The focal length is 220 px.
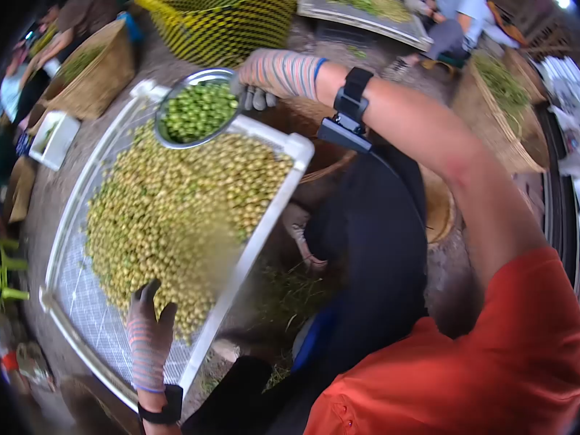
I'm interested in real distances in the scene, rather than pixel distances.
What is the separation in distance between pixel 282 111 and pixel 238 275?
2.297 ft

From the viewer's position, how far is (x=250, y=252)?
1.313ft

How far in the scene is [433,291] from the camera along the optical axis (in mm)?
721

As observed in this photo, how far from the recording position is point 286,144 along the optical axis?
1.479 ft

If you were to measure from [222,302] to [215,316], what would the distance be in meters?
0.033

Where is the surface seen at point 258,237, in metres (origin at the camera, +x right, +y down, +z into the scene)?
(-0.059, 0.037, 0.408)

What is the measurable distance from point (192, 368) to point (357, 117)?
0.510 meters

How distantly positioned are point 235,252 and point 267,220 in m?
0.088

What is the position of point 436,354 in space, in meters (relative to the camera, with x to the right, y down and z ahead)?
(0.141, 0.136, 0.152)

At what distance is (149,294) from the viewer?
28.3 cm

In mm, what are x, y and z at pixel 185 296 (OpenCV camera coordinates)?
(-216, 161, 402)

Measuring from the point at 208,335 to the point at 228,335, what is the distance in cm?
30.0

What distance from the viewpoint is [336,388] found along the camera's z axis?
0.779ft

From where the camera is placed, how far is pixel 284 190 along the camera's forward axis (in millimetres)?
428

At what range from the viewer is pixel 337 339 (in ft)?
1.243

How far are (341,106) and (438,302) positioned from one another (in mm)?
878

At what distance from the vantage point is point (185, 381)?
0.335 m

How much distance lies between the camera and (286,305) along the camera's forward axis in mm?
569

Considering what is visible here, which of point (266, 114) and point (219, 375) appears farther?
point (266, 114)
